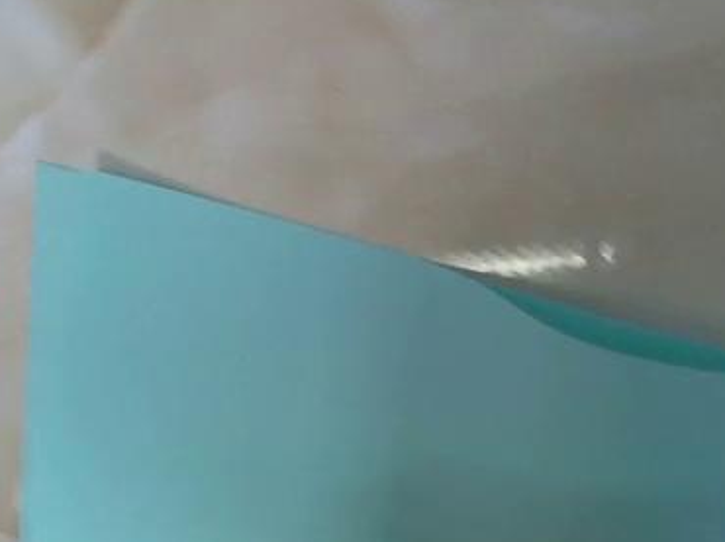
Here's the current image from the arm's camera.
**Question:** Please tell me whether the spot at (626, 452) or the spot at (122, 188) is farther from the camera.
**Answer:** spot at (122, 188)

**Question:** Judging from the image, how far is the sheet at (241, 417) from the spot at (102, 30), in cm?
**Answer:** 5.0

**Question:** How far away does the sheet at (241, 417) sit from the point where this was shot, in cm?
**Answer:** 9.4

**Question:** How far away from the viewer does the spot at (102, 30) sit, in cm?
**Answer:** 9.6

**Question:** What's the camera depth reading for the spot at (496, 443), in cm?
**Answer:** 8.1

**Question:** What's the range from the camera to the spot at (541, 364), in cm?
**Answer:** 7.8

